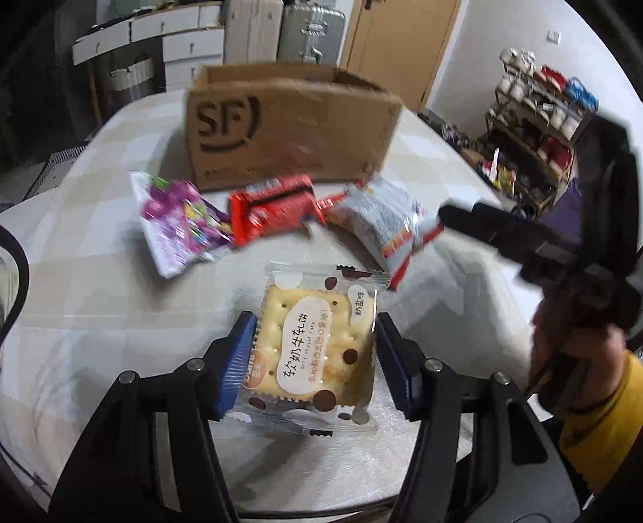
Depth comparison of point (428, 75) and point (233, 134): the farther is point (428, 75).
The real-world distance between point (356, 166) and point (158, 251) is approximately 22 cm.
Measured from the camera, point (137, 273) is 19 cm away.
